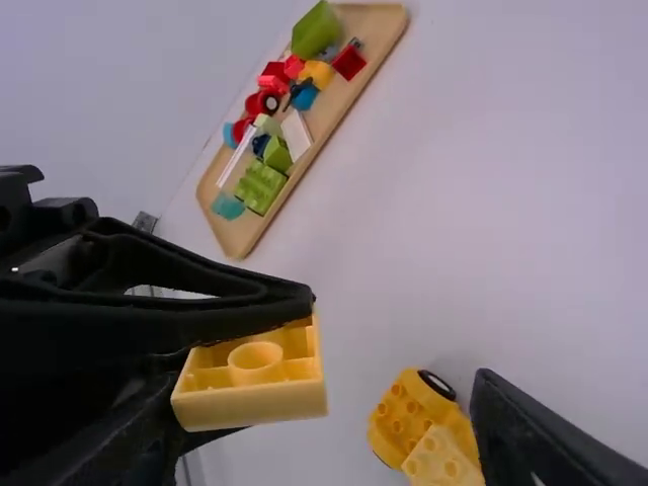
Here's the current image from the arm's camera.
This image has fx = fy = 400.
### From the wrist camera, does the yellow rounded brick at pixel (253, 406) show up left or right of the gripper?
left

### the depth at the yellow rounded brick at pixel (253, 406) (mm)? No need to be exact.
84 millimeters

